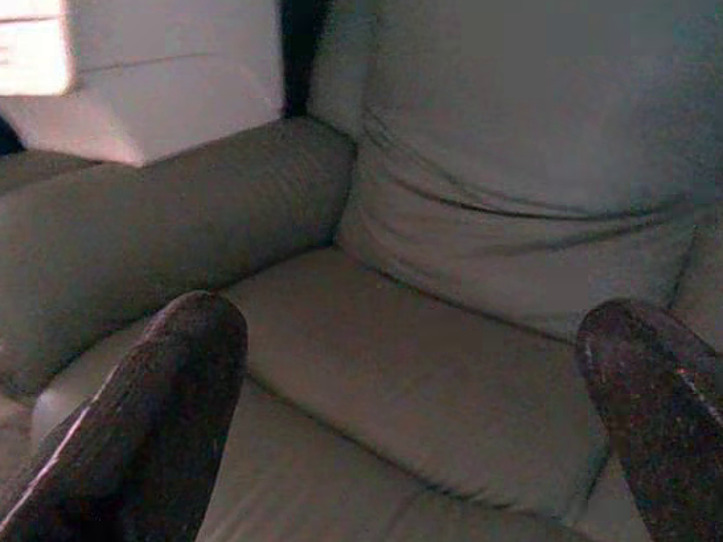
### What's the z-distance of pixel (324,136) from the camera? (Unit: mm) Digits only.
869

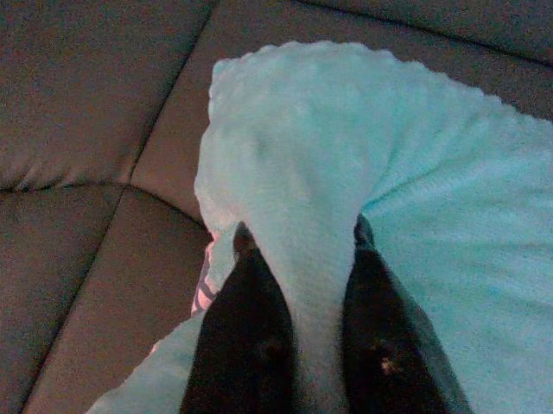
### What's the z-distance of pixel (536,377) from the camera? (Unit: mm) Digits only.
83

